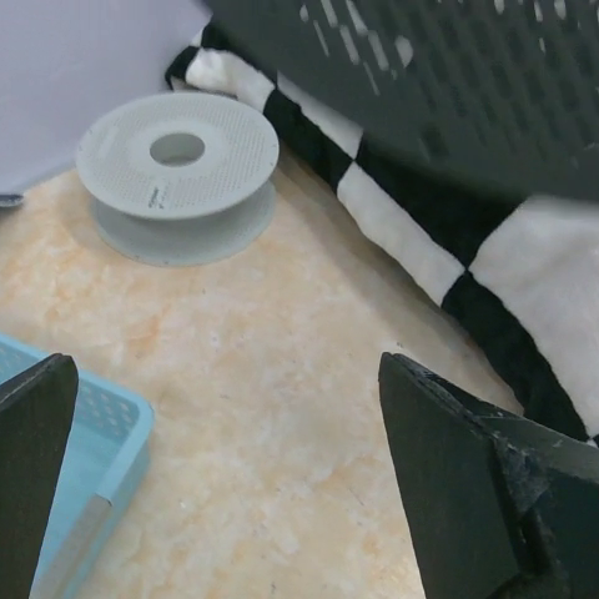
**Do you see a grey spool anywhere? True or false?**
true

